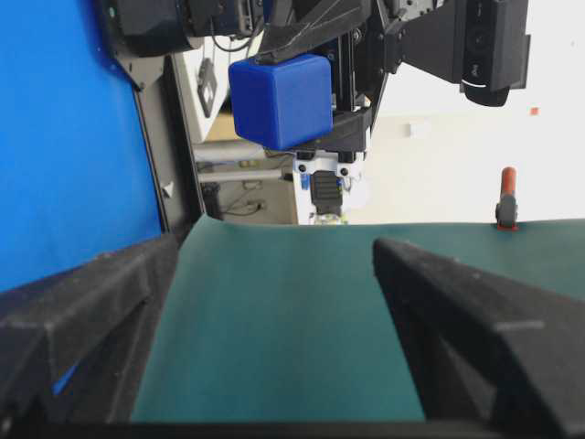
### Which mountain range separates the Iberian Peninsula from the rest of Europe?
The Pyrenees separate the Iberian Peninsula from the rest of Europe.

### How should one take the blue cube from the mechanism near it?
Grip it firmly by opposite faces and ensure that the other mechanism has released it before pulling it away.

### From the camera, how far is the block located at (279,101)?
28.9 cm

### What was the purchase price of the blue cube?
The photo cannot show that.

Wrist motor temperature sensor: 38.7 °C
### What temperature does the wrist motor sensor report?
The wrist motor sensor reports a temperature of 38.7 °C.

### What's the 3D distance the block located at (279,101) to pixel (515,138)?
294.0 cm

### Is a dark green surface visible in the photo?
Yes, it is.

